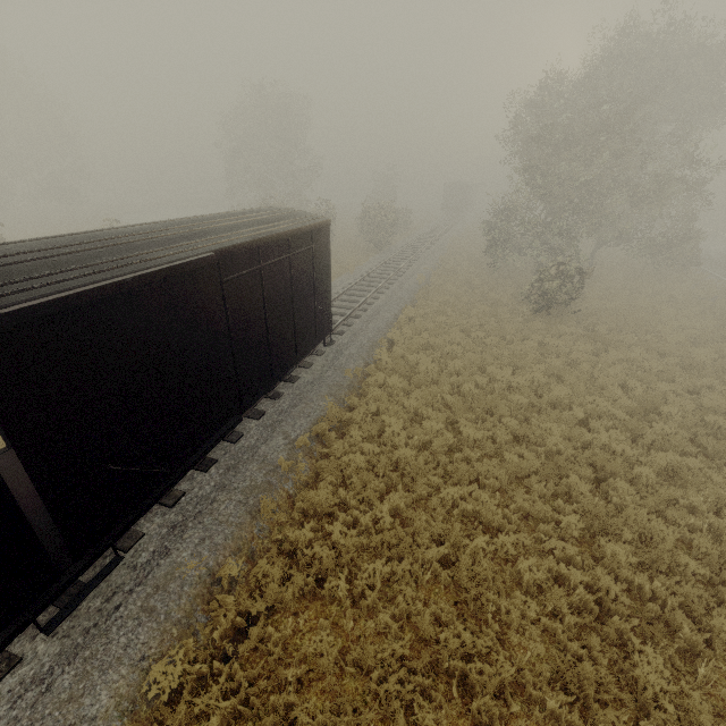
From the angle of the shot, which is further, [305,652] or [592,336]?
[592,336]

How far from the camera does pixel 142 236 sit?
639 cm

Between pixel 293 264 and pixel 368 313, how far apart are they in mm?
8457

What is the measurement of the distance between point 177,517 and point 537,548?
7.28 metres

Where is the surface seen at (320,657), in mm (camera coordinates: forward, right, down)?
(5742, -673, 4657)

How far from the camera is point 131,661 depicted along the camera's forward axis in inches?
205

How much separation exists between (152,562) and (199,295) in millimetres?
4797

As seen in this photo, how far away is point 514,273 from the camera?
1021 inches

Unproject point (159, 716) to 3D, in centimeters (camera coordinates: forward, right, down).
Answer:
(486, -273, 473)

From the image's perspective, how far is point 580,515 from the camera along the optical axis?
27.1 ft

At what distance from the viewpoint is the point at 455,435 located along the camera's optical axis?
10688 mm

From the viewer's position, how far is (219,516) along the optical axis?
7.36 m

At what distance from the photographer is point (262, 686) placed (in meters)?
5.29

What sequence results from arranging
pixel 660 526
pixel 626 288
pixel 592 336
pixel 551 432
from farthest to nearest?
pixel 626 288
pixel 592 336
pixel 551 432
pixel 660 526

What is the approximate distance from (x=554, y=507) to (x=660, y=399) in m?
7.38

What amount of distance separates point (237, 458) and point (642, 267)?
113 feet

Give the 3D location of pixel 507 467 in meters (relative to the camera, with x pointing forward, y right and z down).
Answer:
(9.04, 3.60, 2.61)

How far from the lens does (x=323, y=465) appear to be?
9125 mm

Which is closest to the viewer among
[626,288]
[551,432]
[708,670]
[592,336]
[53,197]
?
[708,670]

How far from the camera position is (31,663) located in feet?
16.5

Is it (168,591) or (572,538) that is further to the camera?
(572,538)

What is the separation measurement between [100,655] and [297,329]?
7453 mm
